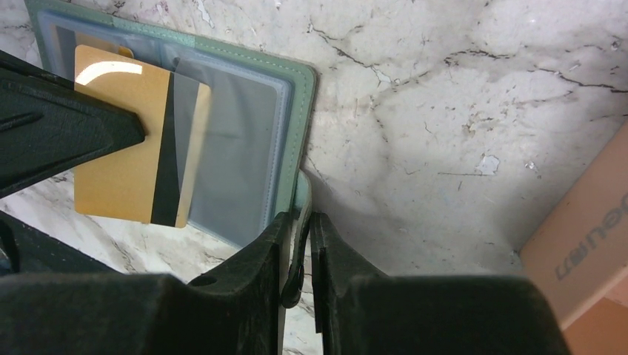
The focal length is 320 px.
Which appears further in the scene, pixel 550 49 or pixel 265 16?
pixel 265 16

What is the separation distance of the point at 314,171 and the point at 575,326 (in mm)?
104

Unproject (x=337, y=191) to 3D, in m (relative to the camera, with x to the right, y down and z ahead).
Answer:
(0.009, 0.005, 0.143)

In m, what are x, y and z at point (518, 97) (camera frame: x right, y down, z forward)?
(0.065, -0.027, 0.102)

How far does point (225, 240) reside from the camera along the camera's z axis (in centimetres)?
17.8

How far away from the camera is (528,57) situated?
97mm

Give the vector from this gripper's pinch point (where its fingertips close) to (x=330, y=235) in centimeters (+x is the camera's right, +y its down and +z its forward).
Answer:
(1.2, 0.1, -3.9)

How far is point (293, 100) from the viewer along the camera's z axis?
5.12 inches

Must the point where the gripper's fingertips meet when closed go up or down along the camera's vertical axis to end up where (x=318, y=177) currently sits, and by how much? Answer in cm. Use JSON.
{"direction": "up", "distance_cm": 1.9}

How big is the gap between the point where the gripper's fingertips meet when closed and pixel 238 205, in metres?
0.035

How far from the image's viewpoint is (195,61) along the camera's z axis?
5.49 inches

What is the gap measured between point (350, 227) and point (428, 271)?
0.039 m

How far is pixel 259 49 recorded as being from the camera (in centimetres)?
13.0

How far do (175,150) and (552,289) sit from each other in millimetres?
157

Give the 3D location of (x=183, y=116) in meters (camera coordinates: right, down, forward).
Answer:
(-0.061, -0.029, 0.147)

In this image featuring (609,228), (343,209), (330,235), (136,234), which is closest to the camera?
(609,228)

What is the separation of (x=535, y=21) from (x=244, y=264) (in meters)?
0.109

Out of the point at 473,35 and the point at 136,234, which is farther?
the point at 136,234

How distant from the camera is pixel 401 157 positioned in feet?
0.410

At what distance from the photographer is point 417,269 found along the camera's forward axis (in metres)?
0.142

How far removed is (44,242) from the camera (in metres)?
0.283

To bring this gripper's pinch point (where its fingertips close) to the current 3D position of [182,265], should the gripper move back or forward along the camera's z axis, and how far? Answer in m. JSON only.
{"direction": "forward", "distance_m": 0.063}

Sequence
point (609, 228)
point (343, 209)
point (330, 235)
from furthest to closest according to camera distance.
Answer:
point (343, 209) → point (330, 235) → point (609, 228)

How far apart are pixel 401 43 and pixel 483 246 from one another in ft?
0.276

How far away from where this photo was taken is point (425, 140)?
119 millimetres

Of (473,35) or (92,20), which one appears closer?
(473,35)

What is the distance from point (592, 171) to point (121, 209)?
0.645 feet
